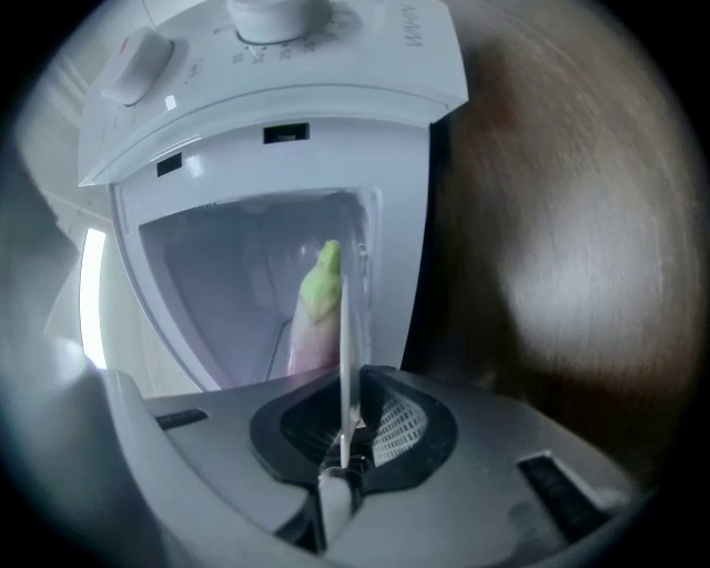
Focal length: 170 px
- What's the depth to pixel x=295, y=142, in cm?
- It's roughly 6.8 centimeters from the lens.
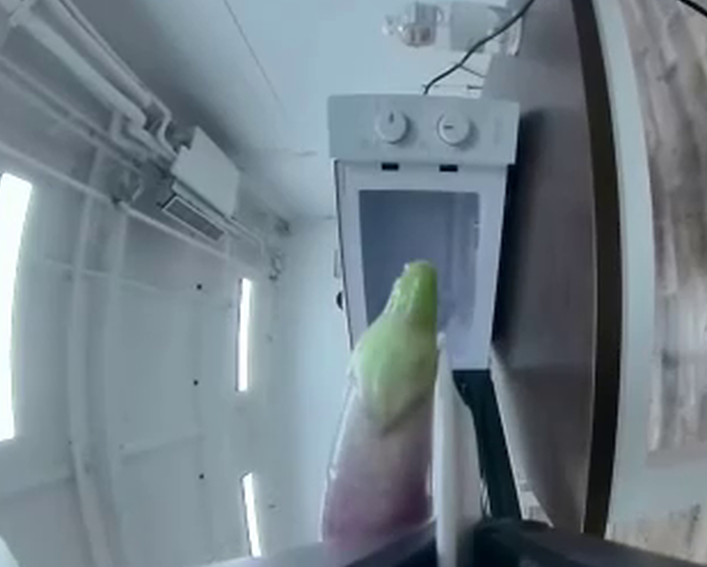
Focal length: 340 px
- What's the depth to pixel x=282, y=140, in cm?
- It's roughly 336.9 centimeters from the lens.
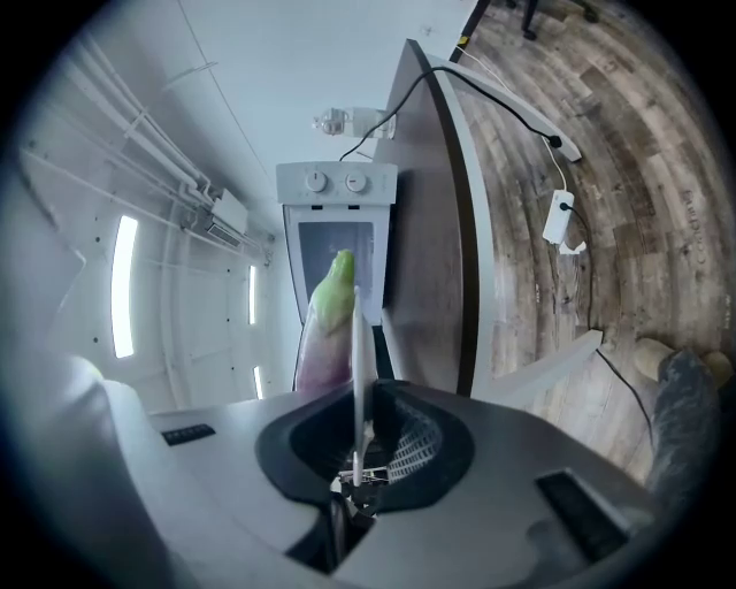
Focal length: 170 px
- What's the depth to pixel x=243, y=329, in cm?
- It's roughly 339.4 centimeters from the lens.
